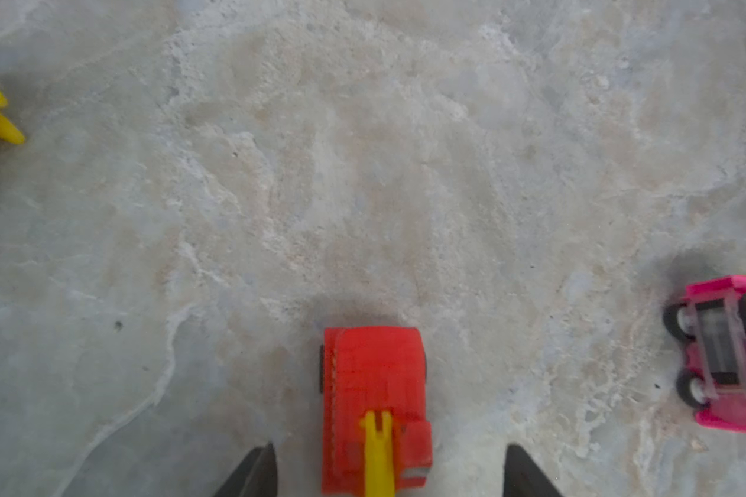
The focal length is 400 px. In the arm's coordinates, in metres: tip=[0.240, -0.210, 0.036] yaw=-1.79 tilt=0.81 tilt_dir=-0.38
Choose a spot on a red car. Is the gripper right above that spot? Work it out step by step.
Red car: pixel (373, 398)
Going straight down, the gripper lands at: (384, 469)
Error right in the picture: about -0.002 m
Error up in the picture: about 0.014 m
Picture right, in the arm's axes = (cos(yaw), sin(yaw)) = (cos(-1.79), sin(-1.79)) = (-0.217, -0.976)
Picture up, in the arm's axes = (-sin(yaw), cos(yaw)) = (0.976, -0.217)
Move = error right * picture right + error up * picture up = -0.002 * (-0.217, -0.976) + 0.014 * (0.976, -0.217) = (0.014, -0.001) m
Target = tip + move = (0.240, -0.210) + (0.014, -0.001) = (0.254, -0.211) m
Length of the move = sqrt(0.014^2 + (-0.001)^2) = 0.014 m
Lined up (within 0.02 m)? 0.014 < 0.02, so yes
